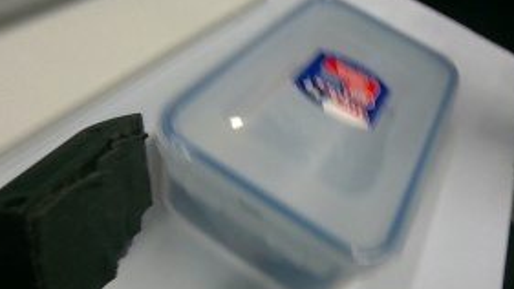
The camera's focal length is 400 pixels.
Considering only the image's vertical axis, the way the container seen at x=299, y=138 lies from the label is down.
For the label to be centred across the width of the image, it must move to the left.
